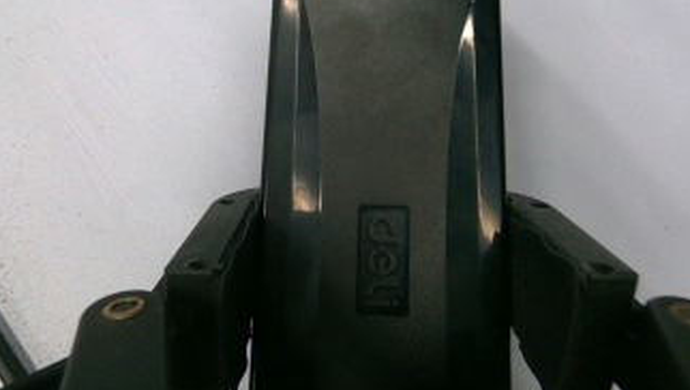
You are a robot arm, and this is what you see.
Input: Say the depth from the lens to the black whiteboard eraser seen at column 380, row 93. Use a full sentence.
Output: Looking through the camera, the black whiteboard eraser seen at column 380, row 93 is about 82 millimeters away.
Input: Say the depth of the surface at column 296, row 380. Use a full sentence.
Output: Looking through the camera, the surface at column 296, row 380 is about 75 millimeters away.
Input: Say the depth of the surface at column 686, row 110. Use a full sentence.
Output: Looking through the camera, the surface at column 686, row 110 is about 128 millimeters away.
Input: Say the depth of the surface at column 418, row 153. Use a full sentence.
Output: Looking through the camera, the surface at column 418, row 153 is about 81 millimeters away.
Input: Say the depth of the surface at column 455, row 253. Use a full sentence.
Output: Looking through the camera, the surface at column 455, row 253 is about 79 millimeters away.
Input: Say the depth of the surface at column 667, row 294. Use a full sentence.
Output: Looking through the camera, the surface at column 667, row 294 is about 120 millimeters away.
